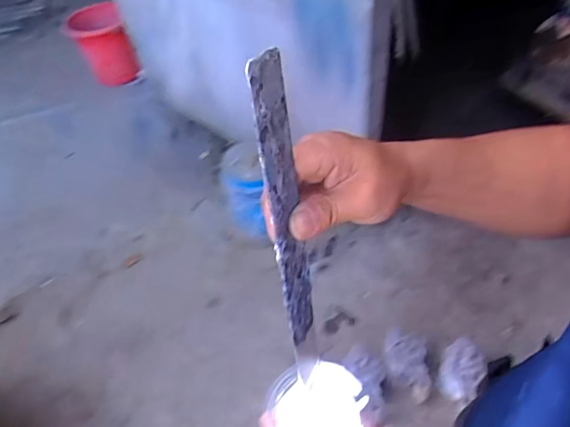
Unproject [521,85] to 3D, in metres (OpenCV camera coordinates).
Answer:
(1.052, -0.571, 2.014)

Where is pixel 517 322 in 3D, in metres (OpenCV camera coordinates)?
(0.818, 0.383, 1.598)

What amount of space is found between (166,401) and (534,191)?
1.369 m

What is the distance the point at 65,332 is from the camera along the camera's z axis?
1.619 meters

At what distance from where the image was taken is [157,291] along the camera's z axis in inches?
67.01

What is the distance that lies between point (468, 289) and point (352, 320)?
45.5 centimetres

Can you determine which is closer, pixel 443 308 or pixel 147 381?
pixel 147 381

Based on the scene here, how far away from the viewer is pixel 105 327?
5.363 feet

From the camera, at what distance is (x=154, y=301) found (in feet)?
5.529

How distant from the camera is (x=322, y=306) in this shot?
161.9 cm

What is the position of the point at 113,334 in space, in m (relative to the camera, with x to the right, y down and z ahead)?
(-0.614, 0.433, 1.621)

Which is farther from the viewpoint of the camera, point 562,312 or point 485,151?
point 562,312

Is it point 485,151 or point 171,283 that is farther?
point 171,283

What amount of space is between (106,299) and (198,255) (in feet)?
1.308

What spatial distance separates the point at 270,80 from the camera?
234 mm

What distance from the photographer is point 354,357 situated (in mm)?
1323

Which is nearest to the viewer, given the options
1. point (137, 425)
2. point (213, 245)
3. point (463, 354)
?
point (463, 354)

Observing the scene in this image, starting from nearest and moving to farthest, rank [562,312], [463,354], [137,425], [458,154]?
[458,154], [463,354], [137,425], [562,312]

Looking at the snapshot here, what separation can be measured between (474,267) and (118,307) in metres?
1.331

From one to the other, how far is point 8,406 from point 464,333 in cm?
156.3

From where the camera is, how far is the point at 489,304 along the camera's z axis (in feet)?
5.403

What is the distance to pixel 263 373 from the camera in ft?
4.840

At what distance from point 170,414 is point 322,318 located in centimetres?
58.4
